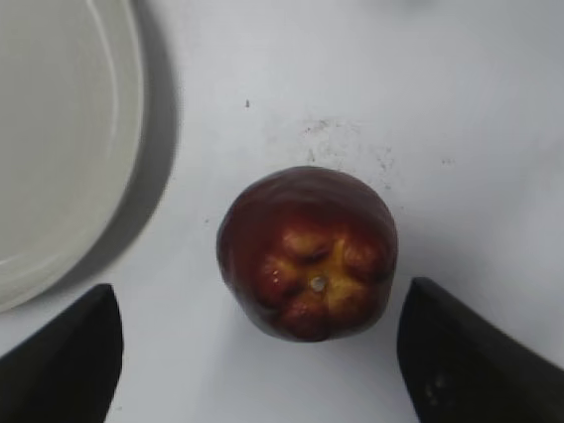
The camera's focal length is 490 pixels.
1. vertical gripper-frame offset to the plate at 45,74?
5.1 centimetres up in the wrist view.
2. Before grasping the plate at 45,74, should you move the gripper right? Yes or no?
No
3. Report the distance the plate at 45,74 lies ahead of the fingertips along the gripper's heading.
6.1 centimetres more.
